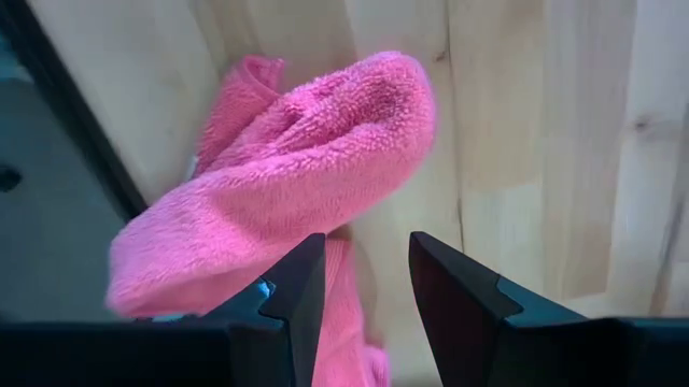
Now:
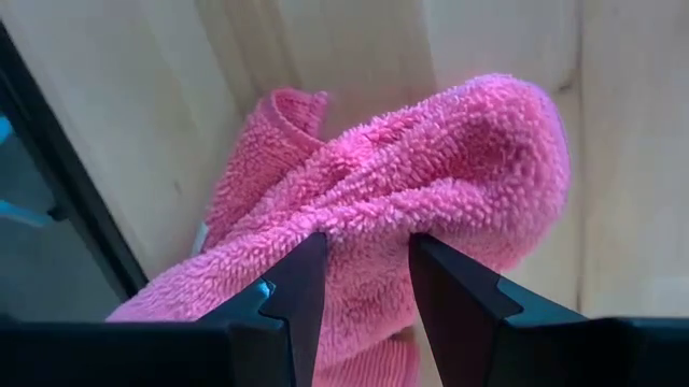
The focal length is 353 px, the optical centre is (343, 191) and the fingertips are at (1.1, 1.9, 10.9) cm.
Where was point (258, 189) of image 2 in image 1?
[236, 128]
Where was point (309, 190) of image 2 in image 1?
[272, 128]
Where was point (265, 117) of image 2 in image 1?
[239, 76]
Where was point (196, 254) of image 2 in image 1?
[190, 178]
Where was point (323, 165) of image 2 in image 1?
[281, 110]
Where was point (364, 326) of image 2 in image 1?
[312, 226]
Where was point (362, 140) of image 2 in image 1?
[307, 93]
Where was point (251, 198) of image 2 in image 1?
[230, 135]
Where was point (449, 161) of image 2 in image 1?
[363, 109]
